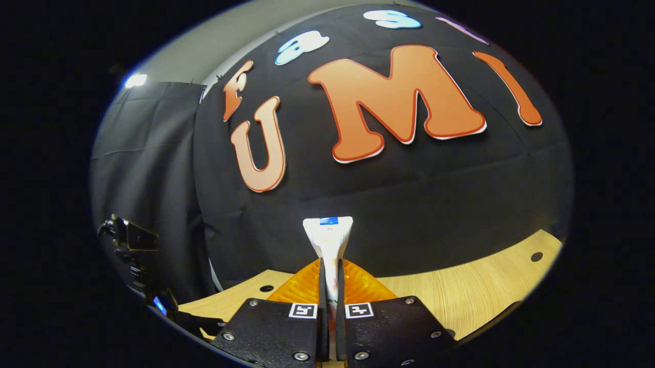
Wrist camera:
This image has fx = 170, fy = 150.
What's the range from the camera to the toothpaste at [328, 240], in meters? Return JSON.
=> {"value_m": 0.136}
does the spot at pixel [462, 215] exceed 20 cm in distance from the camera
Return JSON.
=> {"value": true}
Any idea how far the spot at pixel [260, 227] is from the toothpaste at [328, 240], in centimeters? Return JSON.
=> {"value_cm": 49.1}
